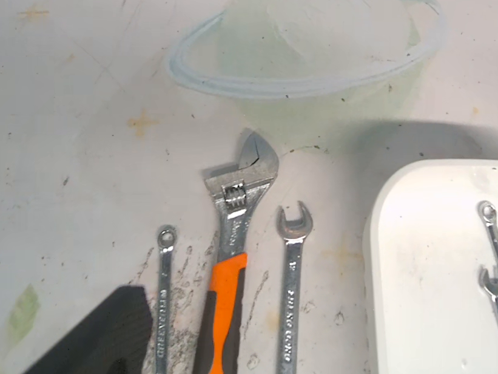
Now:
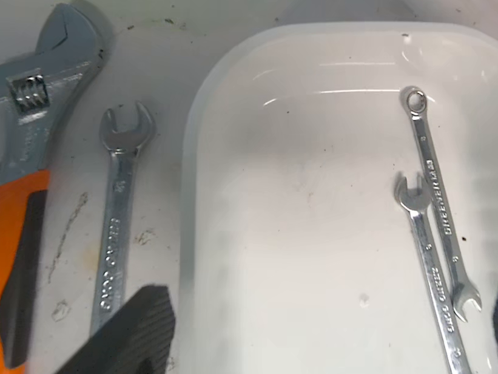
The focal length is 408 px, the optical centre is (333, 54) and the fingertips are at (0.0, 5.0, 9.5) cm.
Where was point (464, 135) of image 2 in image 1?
out of view
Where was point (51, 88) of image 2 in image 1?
[249, 193]
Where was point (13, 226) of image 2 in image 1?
[230, 294]
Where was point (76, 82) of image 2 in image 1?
[265, 189]
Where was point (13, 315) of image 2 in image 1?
[230, 363]
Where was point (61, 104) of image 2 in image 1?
[253, 205]
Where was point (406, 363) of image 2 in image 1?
out of view
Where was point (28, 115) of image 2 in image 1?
[234, 212]
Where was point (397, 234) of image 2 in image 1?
[483, 313]
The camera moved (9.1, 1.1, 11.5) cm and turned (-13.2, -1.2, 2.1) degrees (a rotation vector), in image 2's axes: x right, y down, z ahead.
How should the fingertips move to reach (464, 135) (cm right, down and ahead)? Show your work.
In image 1: out of view, so can't triangulate
Estimated depth ≈ 24.8 cm
Right of the camera ≈ 8.0 cm
Down from the camera ≈ 4.6 cm
From the fingertips = (right, down, depth) - fingertips = (8.0, 4.6, 24.8) - (0.0, 5.0, 9.5) = (8.0, -0.4, 15.3) cm
Is that point where the fingertips would close? no
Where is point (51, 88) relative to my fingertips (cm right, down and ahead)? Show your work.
In image 1: (249, 193)
Lens distortion: small
Corrected for the turn = (249, 193) rotated by (13.2, 1.2, -2.1) degrees = (265, 96)
Parallax in x = 265 - 51 = 214 px
Pixels from centre = 265 - 333 = -68 px
Depth = (focal length × move right - pixels from centre × move ahead) / parallax = (408 × 9.1 - (-68) × 11.5) / 214 = (3712.8 - (-782)) / 214 = 4494.8 / 214 = 21.0 cm
Right of the camera ≈ -14.5 cm
Down from the camera ≈ 1.6 cm
From the fingertips = (right, down, depth) - fingertips = (-14.5, 1.6, 21.0) - (0.0, 5.0, 9.5) = (-14.5, -3.4, 11.5) cm
Is that point where the fingertips would close? no
